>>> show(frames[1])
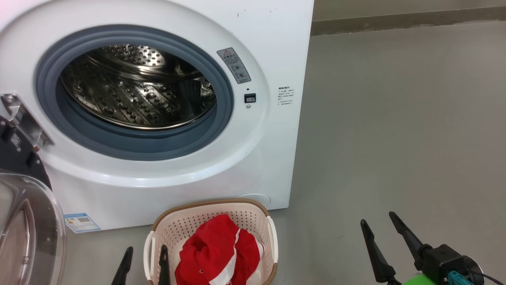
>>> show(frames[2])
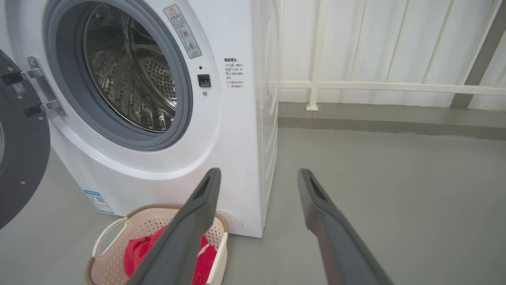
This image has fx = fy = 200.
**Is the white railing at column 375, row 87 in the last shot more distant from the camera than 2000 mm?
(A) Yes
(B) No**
B

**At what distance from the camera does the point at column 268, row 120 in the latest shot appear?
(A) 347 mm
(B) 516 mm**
B

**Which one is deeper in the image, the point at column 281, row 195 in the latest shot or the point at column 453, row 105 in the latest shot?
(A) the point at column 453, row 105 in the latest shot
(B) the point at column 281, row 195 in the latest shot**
A

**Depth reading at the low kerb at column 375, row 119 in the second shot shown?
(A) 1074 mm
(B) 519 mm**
A

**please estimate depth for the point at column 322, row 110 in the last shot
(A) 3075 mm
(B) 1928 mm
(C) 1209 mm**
C

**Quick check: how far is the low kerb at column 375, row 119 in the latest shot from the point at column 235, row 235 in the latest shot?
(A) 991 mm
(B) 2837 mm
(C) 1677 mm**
A

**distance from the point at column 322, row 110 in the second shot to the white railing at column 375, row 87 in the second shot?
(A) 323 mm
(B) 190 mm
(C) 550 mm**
A

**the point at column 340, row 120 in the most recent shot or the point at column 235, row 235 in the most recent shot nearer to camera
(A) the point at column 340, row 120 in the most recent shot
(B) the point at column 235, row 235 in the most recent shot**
B

